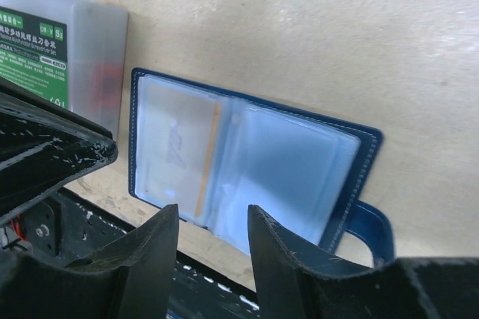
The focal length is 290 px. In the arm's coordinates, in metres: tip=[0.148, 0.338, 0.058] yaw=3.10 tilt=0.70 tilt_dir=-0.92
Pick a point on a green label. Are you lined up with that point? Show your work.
Green label: pixel (28, 49)
Spot straight below the gripper: (243, 188)
Error right in the picture: about -0.131 m
Error up in the picture: about 0.085 m
Picture right, in the arm's axes = (cos(yaw), sin(yaw)) = (cos(3.10), sin(3.10)) = (-0.999, 0.042)
Picture up, in the arm's axes = (-sin(yaw), cos(yaw)) = (-0.042, -0.999)
Move = error right * picture right + error up * picture up = -0.131 * (-0.999, 0.042) + 0.085 * (-0.042, -0.999) = (0.127, -0.090) m
Target = tip + move = (0.148, 0.338) + (0.127, -0.090) = (0.275, 0.248) m
Distance to move = sqrt(0.127^2 + (-0.090)^2) = 0.156 m
Lined up (within 0.02 m)? 0.156 >= 0.02, so no
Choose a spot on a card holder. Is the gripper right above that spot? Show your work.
Card holder: pixel (232, 151)
Spot straight below the gripper: (243, 188)
Error right in the picture: about -0.008 m
Error up in the picture: about 0.024 m
Picture right, in the arm's axes = (cos(yaw), sin(yaw)) = (cos(3.10), sin(3.10)) = (-0.999, 0.042)
Picture up, in the arm's axes = (-sin(yaw), cos(yaw)) = (-0.042, -0.999)
Move = error right * picture right + error up * picture up = -0.008 * (-0.999, 0.042) + 0.024 * (-0.042, -0.999) = (0.007, -0.024) m
Target = tip + move = (0.148, 0.338) + (0.007, -0.024) = (0.155, 0.314) m
Distance to move = sqrt(0.007^2 + (-0.024)^2) = 0.025 m
Lined up (within 0.02 m)? 0.025 >= 0.02, so no
